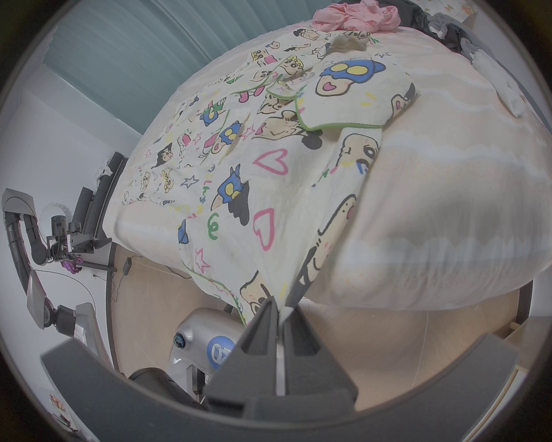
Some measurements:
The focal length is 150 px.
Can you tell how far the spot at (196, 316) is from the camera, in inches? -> Somewhere near 13.4 in.
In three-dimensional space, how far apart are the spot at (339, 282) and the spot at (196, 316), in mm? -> Approximately 429 mm.
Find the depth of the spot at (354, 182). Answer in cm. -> Roughly 7.1 cm.
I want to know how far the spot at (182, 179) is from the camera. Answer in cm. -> Around 17.1 cm.
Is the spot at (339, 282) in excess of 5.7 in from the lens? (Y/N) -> N.
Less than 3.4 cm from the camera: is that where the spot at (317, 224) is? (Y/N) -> N.
